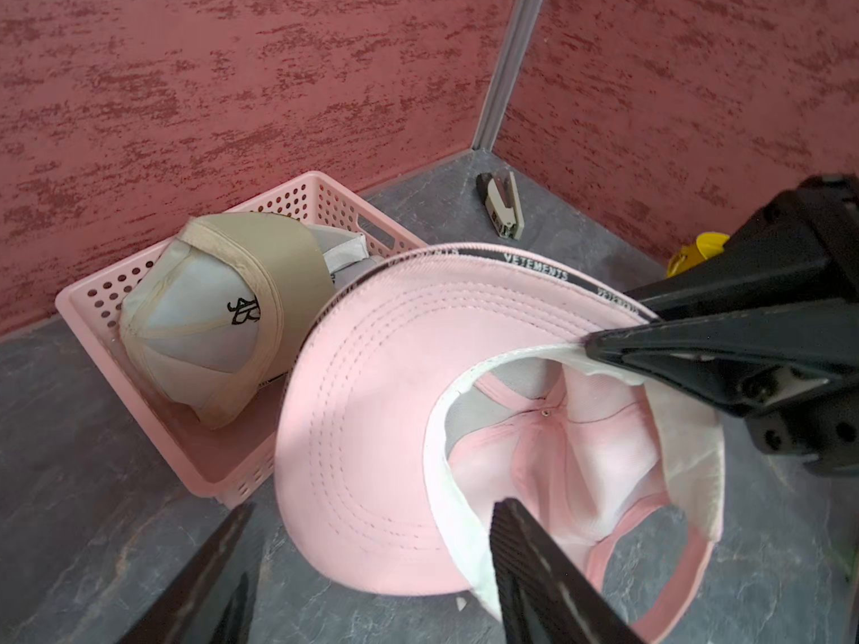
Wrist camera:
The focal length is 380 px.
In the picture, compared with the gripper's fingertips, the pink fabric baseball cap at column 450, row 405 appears higher.
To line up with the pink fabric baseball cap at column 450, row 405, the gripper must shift right.
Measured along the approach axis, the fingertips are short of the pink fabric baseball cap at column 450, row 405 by 8.9 cm.
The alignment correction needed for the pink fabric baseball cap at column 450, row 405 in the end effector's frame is 3.8 cm right and 4.3 cm down.
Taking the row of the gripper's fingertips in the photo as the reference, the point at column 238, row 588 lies below it.
